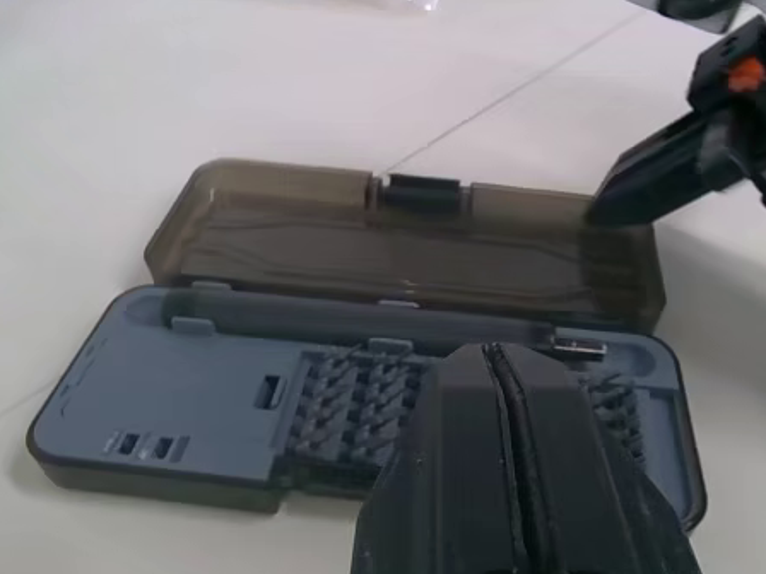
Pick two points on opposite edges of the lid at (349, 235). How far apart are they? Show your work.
Physical size ≈ 20.7 cm
Opposite edges: (166, 217), (658, 267)
Apparent size = √((658 − 166)² + (267 − 217)²) = 495 px
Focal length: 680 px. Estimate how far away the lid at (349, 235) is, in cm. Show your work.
Depth = focal length × physical size / apparent size = 680 × 20.7 / 495 = 28.4 cm
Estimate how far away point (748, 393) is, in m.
0.239
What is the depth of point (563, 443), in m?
0.068
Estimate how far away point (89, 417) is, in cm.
20.8
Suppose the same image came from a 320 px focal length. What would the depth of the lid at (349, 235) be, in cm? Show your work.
Depth = focal length × physical size / apparent size = 320 × 20.7 / 495 = 13.4 cm
